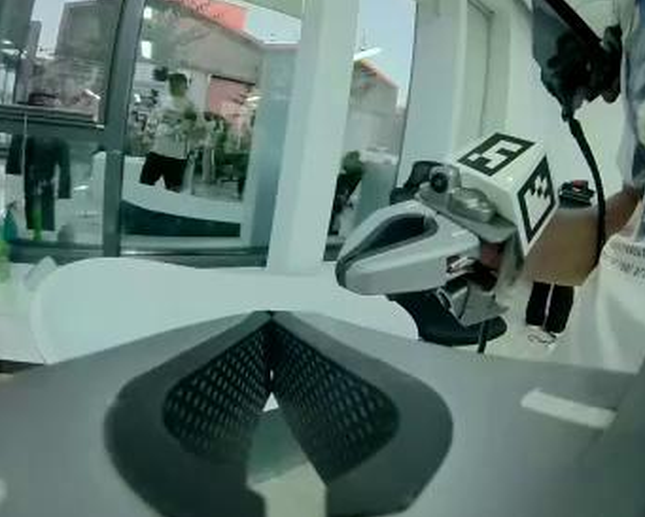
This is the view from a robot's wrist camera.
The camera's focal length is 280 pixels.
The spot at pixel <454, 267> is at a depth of 0.218 meters.
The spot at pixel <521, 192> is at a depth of 0.187 meters.
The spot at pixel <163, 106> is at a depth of 0.988 meters.
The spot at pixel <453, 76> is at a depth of 1.470 meters.
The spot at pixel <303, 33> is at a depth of 1.006 meters.
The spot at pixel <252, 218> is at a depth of 1.536 meters.
